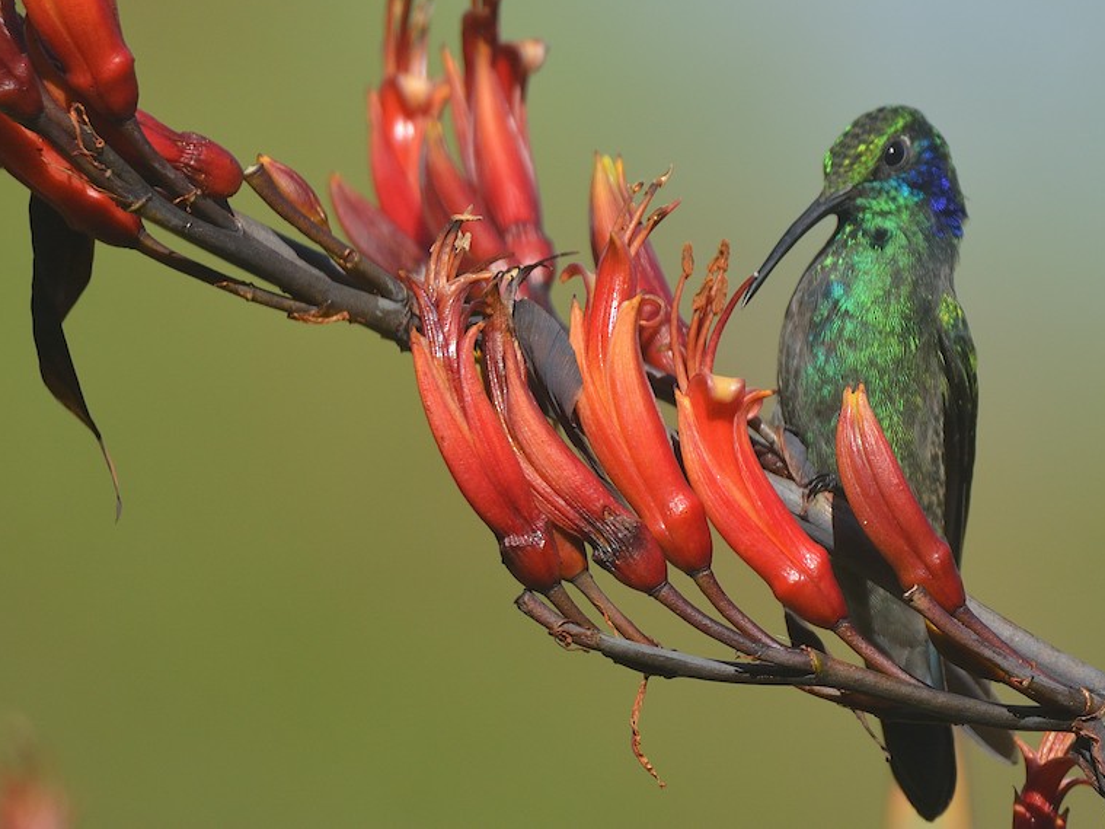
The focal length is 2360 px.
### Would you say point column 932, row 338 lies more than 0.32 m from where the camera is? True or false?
true

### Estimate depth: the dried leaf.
I'd say 0.317 m.

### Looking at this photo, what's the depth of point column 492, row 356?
0.318 m from the camera.

